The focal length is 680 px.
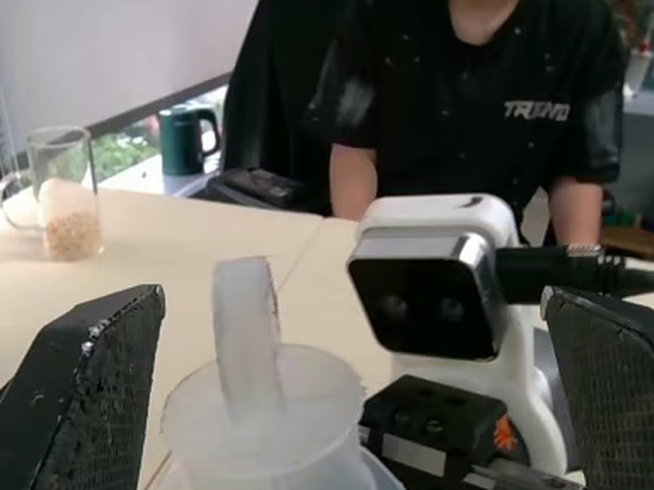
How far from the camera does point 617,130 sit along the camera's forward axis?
3.112 ft

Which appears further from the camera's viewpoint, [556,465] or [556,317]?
[556,465]

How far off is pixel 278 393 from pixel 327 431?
0.01 m

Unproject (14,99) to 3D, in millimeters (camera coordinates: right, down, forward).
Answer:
(-483, -226, 1014)

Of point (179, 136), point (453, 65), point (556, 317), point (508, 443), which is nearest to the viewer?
point (556, 317)

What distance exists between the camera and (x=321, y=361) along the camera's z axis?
0.444ft

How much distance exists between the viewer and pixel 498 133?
942 millimetres

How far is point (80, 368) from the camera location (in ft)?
0.23

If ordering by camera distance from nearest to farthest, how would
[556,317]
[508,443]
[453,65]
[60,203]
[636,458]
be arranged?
[636,458], [556,317], [508,443], [60,203], [453,65]

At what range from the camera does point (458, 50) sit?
921mm

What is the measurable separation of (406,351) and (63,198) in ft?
1.61

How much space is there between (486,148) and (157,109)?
0.71 metres

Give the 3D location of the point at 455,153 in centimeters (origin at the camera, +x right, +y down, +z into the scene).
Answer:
(18.0, -12.7, 95.5)

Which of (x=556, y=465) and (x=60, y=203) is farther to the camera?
(x=60, y=203)

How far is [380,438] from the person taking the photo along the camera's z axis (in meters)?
0.19

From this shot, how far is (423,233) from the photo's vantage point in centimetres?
19.5

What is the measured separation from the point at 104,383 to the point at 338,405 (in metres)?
0.06

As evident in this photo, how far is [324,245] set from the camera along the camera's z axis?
0.73 metres

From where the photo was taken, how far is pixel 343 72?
3.131 ft

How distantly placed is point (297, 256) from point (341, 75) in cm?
37.3

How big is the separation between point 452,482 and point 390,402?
1.20 inches

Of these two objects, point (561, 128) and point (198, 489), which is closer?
point (198, 489)

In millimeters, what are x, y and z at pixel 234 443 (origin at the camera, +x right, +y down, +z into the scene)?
(-17, 35, 118)
